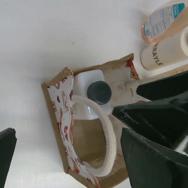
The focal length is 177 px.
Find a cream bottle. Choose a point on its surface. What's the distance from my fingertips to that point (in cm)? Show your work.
Where the fingertips would meet: pixel (68, 131), depth ≈ 14.9 cm
Cream bottle: pixel (174, 47), depth ≈ 40.8 cm
Ahead = object depth − fingertip depth = 40.8 − 14.9 = 25.9 cm
Right of the fingertips ≈ 24.7 cm
Down from the fingertips ≈ -16.4 cm
Total distance = √(ahead² + right² + down²) = √(25.9² + 24.7² + (-16.4)²) = 39.4 cm
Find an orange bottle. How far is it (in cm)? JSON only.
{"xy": [169, 18], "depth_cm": 42.9}
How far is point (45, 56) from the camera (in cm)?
41.3
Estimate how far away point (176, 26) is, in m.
0.427
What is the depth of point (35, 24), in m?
0.407
